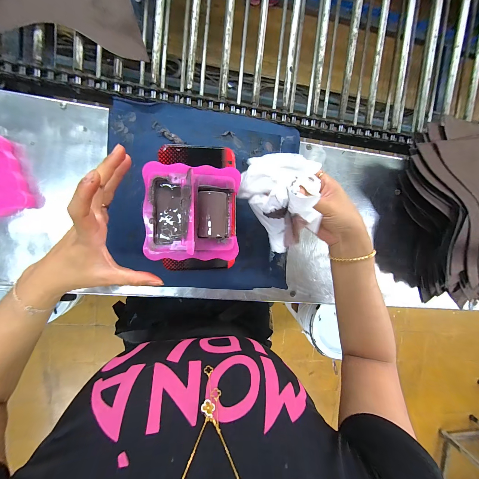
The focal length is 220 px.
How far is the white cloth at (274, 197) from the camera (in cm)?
28.3
